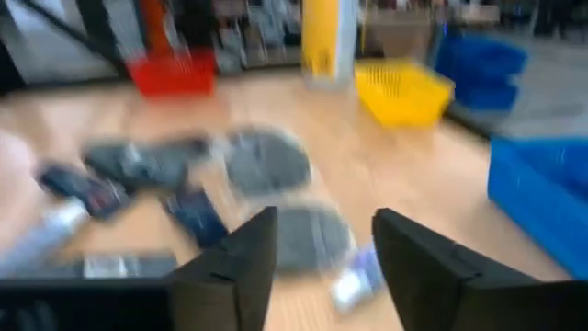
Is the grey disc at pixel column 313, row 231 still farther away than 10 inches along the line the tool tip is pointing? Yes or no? no
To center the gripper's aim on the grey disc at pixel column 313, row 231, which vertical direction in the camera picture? down
